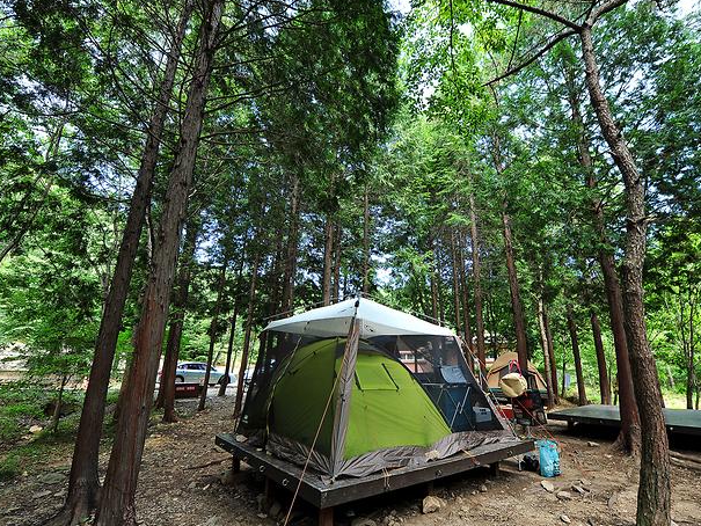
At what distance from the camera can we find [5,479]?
595 centimetres

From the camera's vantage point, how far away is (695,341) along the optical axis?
11.0 m

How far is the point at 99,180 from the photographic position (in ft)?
22.7

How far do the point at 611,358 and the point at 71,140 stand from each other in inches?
867

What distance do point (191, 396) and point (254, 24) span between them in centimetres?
1410

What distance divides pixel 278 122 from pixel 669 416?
9.71m

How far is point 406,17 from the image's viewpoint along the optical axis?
552 centimetres

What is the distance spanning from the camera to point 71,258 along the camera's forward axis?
9.34 metres

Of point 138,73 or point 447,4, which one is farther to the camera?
point 138,73

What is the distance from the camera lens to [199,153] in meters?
8.76

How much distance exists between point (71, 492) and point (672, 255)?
1136 centimetres

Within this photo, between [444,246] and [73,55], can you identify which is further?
[444,246]

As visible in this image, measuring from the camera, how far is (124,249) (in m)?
5.08

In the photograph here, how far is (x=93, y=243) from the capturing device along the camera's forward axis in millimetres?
9405

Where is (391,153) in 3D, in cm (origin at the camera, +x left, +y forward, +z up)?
(-155, 1350, 406)

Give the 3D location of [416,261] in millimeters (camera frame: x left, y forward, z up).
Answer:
(-2456, 13218, 57)

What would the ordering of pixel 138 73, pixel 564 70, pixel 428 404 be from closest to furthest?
pixel 428 404 < pixel 138 73 < pixel 564 70

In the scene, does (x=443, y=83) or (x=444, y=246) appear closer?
(x=443, y=83)

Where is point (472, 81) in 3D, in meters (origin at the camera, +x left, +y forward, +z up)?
(-1.94, 5.70, 2.87)

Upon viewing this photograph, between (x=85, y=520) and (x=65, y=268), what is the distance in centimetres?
628

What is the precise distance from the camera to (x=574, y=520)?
3920 mm

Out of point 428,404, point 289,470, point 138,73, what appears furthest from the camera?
point 138,73

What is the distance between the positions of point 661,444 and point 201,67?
6.55 meters
